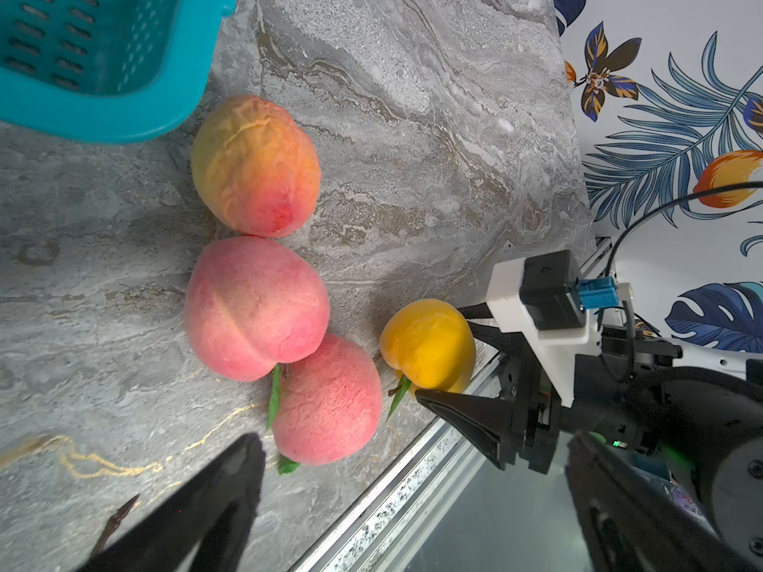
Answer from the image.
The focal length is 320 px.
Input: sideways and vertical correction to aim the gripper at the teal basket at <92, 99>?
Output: 10.1cm left, 8.8cm up
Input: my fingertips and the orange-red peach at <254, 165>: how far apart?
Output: 14.6cm
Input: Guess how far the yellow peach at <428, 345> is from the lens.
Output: 24.6cm
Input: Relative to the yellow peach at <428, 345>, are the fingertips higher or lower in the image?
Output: lower
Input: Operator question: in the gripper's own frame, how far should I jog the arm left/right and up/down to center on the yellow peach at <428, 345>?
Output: 0.8cm right, 7.1cm down
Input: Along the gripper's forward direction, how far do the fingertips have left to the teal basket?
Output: 4.8cm
